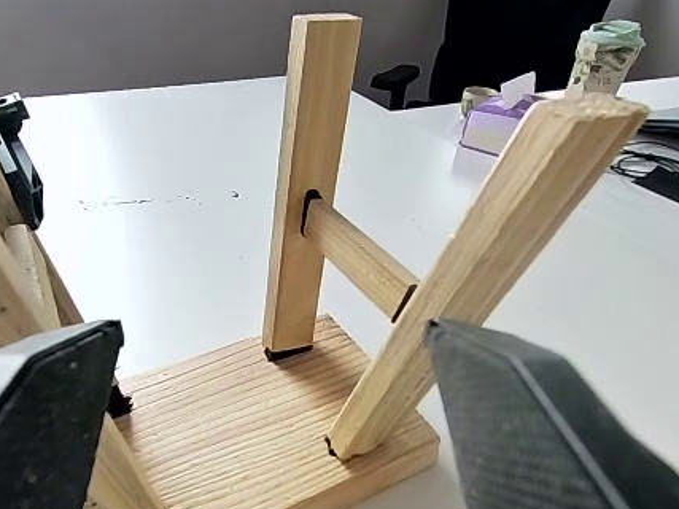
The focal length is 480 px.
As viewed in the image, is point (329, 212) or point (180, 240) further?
point (180, 240)

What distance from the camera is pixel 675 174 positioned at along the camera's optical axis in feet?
2.327

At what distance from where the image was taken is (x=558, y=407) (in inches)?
2.55

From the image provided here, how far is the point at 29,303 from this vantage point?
97mm

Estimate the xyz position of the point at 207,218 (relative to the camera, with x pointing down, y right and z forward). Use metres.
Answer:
(-0.039, -0.145, 0.526)

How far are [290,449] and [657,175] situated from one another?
2.163 feet

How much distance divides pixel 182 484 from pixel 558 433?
23.3cm

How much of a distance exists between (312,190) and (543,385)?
0.191 metres

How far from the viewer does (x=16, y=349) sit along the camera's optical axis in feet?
0.232

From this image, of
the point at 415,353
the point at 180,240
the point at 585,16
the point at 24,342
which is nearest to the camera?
the point at 24,342

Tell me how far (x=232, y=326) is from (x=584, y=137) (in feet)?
1.024

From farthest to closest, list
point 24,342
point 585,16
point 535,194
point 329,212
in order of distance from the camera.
1. point 585,16
2. point 329,212
3. point 535,194
4. point 24,342

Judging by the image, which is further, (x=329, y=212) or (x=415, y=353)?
(x=329, y=212)

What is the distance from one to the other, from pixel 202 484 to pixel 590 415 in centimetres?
23.1

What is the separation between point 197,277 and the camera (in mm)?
438

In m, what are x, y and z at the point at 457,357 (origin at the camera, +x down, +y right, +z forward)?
(0.019, 0.022, 0.090)

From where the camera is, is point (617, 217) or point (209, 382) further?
point (617, 217)

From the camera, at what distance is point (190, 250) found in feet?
1.553

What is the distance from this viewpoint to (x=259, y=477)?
249 mm

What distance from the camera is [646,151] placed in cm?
76.9

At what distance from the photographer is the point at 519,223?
0.140 m

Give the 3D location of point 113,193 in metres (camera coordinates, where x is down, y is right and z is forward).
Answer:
(-0.072, -0.265, 0.556)

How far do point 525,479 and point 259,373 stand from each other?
26.4 cm
